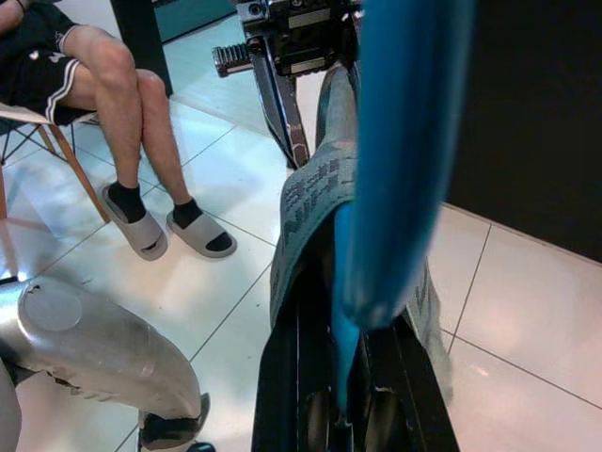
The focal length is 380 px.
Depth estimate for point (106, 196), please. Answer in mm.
about 1038mm

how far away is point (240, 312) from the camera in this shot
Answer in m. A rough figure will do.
about 1.01m

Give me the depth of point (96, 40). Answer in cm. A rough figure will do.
about 88cm

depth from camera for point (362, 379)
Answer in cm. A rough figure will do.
about 7cm

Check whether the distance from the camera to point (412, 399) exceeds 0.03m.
yep

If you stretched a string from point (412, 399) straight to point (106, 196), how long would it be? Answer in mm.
about 1125mm

